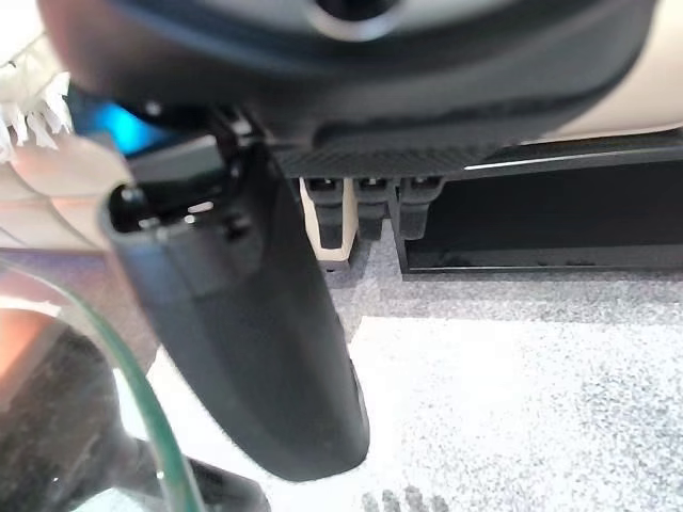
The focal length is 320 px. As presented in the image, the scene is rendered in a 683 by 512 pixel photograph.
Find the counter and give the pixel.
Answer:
(148,405)

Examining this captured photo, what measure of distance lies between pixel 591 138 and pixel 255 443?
41.0 cm

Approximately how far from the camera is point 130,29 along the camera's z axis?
41 mm

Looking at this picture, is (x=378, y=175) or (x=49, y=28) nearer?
(x=49, y=28)

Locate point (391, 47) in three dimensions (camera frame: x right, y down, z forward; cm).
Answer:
(0.7, -2.9, 4.3)

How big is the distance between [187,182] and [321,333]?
39 millimetres

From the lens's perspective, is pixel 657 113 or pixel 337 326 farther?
pixel 657 113

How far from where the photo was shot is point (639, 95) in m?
0.285

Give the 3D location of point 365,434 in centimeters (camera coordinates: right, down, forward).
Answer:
(0.7, 4.9, 9.3)

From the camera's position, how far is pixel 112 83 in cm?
4.6

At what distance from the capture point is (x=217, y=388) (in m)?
0.063

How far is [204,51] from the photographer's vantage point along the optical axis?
43mm

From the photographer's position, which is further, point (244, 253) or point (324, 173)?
point (324, 173)

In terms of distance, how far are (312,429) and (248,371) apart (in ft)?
0.081

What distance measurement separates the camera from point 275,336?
0.061 meters

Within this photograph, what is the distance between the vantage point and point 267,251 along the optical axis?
0.181 feet

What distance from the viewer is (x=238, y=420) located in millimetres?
68
